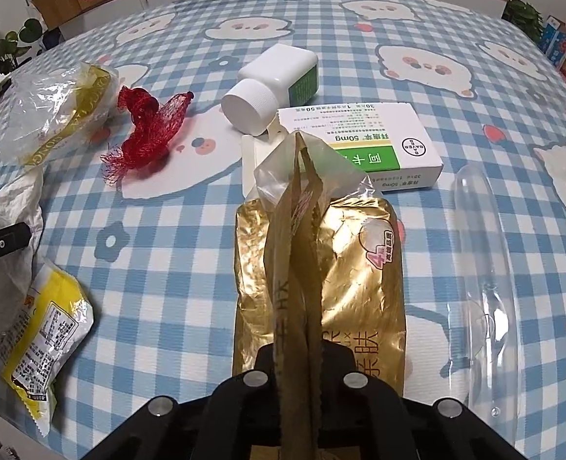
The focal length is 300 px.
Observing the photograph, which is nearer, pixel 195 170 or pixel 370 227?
pixel 370 227

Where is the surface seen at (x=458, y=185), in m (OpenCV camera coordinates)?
(0.117, -0.032, 0.176)

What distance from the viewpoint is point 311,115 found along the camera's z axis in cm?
18.0

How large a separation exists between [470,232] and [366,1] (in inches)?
14.57

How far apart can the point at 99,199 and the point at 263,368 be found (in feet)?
0.606

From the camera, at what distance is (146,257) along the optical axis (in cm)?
17.0

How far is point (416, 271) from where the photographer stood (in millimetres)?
152

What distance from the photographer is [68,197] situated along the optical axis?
202mm

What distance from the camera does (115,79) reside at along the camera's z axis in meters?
0.209

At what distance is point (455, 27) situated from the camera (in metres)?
0.294

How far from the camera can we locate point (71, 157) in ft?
0.736

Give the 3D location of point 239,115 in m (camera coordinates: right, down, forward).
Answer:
(-0.030, -0.077, 0.190)

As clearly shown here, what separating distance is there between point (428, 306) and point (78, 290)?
205 mm

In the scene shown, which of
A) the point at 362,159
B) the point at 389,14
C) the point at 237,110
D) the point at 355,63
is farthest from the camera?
the point at 389,14

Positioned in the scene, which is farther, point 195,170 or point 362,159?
point 195,170

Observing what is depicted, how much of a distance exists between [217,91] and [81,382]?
242mm

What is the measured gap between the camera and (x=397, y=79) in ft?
0.754
